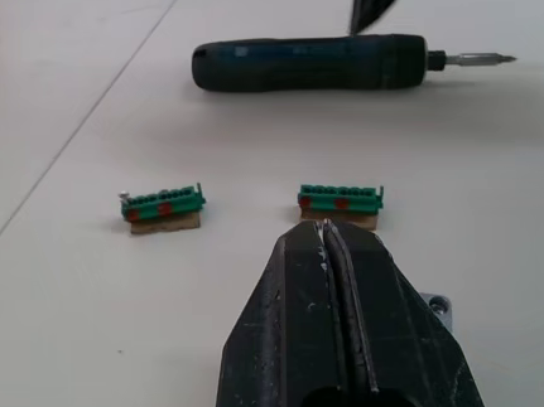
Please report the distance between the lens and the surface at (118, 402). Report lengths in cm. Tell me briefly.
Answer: Somewhere near 22.7 cm.
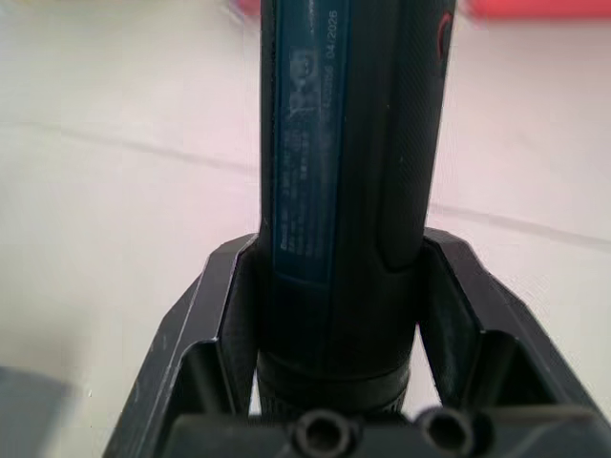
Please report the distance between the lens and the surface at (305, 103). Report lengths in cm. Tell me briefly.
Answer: Somewhere near 6.2 cm.
